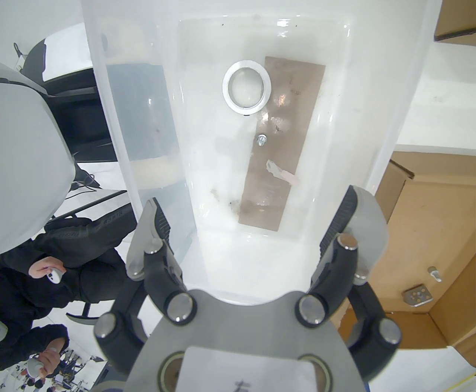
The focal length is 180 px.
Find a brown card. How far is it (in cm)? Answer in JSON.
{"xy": [293, 122], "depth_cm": 20.0}
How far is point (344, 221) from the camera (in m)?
0.089
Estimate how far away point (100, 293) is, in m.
0.839
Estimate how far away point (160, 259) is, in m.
0.078
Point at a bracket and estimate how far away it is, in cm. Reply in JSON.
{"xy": [417, 294], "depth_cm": 27.7}
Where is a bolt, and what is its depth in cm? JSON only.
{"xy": [262, 140], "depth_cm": 21.3}
